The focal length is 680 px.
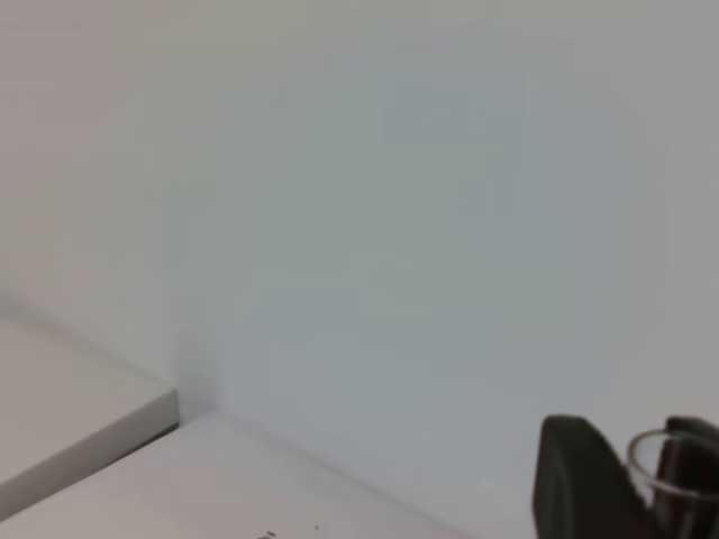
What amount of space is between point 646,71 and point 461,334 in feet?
0.480

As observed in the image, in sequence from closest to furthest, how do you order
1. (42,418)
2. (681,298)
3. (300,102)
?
1. (681,298)
2. (300,102)
3. (42,418)

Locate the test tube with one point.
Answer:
[634, 456]

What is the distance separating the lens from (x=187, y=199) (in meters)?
0.424

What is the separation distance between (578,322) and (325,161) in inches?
5.87

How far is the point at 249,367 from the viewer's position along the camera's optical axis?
44.4cm

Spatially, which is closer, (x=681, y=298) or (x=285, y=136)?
(x=681, y=298)

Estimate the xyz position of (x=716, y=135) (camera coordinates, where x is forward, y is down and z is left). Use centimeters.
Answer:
(25.3, -5.7, -13.6)

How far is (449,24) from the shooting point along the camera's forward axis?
0.294 meters

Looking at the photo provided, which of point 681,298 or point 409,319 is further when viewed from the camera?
point 409,319

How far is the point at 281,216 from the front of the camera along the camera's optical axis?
386 mm

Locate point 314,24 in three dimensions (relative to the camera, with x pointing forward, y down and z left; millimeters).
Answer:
(332, -128, 16)

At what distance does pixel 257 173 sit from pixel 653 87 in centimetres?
20.8

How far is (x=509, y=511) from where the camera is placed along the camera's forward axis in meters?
0.364

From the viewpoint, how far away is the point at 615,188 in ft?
0.917

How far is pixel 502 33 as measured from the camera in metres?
0.283

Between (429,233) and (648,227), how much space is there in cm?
10.0

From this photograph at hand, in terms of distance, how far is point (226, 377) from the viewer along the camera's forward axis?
460 mm
